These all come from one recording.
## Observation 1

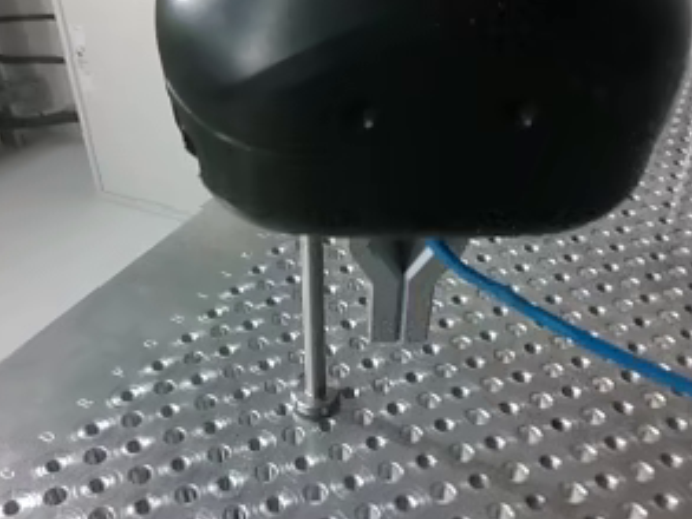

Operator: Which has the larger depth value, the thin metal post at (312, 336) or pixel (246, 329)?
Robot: pixel (246, 329)
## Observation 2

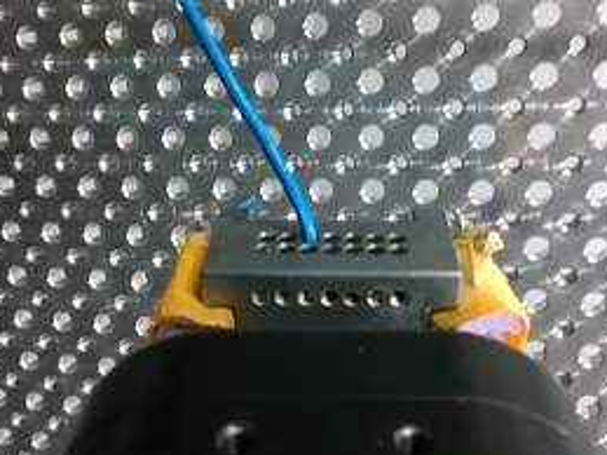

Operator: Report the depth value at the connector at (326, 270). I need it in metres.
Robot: 0.120 meters
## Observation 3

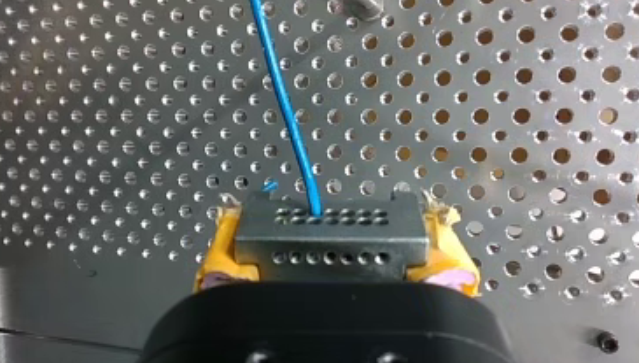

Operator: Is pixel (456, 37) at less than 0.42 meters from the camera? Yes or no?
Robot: yes
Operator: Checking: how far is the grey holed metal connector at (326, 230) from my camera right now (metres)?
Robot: 0.117 meters
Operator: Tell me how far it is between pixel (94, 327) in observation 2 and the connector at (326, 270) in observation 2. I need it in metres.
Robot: 0.219 meters
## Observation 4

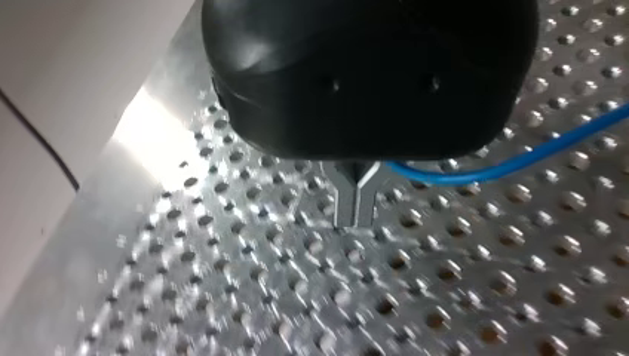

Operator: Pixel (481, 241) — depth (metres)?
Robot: 0.185 meters
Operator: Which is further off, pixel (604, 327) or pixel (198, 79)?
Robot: pixel (198, 79)
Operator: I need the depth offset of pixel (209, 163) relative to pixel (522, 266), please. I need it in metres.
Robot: 0.070 meters
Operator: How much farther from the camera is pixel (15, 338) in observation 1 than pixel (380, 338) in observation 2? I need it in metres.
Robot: 1.304 meters
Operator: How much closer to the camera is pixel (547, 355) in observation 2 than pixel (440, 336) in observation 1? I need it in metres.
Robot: 0.060 meters
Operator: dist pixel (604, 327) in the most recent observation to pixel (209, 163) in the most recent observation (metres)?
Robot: 0.192 meters
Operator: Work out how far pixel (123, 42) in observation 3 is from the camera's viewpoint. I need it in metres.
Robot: 0.337 meters
